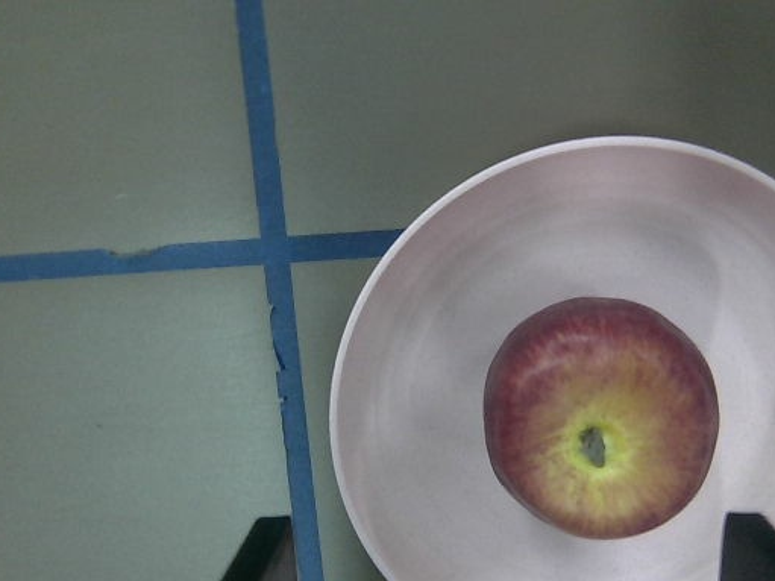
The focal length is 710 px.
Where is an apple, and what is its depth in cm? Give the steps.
Pixel: (602, 402)
Edge pixels: (601, 298), (601, 537)
Size in the image = 537 - 298 = 239 px
Physical size ~ 7.3 cm
Depth = focal length * physical size / size in the image = 710 * 7.3 / 239 = 21.7 cm
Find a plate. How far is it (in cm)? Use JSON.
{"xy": [671, 226], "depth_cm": 25.2}
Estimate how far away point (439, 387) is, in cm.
27.1
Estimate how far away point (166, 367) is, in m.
0.28
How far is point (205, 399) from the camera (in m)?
0.28
